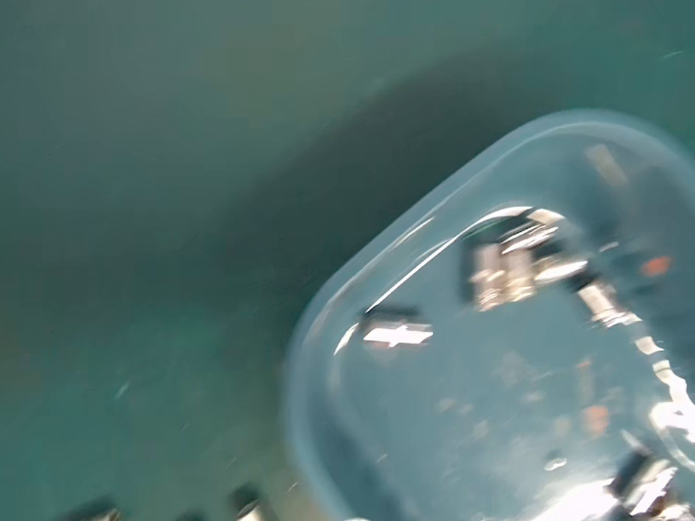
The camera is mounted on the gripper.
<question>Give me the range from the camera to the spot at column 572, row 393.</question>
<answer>0.215 metres</answer>
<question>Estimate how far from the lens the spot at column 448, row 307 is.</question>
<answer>0.215 metres</answer>
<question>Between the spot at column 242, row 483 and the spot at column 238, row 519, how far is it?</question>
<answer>0.014 metres</answer>
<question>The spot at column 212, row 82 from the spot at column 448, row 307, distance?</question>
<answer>0.141 metres</answer>
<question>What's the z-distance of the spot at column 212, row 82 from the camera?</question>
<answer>0.218 metres</answer>
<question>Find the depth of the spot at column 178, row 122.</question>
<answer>0.217 metres</answer>
